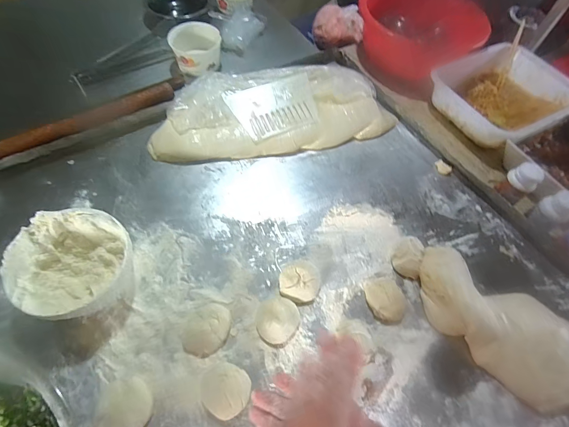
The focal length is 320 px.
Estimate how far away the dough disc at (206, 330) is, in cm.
47.0
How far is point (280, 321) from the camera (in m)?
0.462
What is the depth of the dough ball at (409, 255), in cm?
54.4
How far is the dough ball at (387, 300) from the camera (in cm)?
50.8
